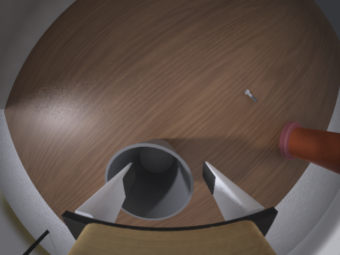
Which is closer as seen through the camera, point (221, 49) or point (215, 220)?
point (221, 49)

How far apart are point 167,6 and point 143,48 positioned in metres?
0.122

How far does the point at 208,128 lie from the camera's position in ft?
0.717

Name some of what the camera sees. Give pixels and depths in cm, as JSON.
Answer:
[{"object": "bolt", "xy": [249, 95], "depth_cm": 20.7}, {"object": "cup", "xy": [153, 179], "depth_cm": 19.9}]

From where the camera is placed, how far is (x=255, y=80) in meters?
0.211

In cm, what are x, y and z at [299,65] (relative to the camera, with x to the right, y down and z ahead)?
(34.9, -16.5, 20.6)

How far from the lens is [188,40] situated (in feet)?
0.673

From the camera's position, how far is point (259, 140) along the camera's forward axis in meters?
0.221

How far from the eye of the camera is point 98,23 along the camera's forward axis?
0.650ft

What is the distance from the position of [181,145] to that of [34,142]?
379 millimetres

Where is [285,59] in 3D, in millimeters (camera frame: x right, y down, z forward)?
(286, -168, 206)

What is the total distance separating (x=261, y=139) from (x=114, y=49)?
1.102 ft

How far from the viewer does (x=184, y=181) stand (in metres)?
0.141

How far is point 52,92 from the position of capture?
210mm

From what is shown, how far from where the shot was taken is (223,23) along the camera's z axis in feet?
0.658

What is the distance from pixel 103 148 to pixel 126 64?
15.7cm

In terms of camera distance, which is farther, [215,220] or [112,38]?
[215,220]
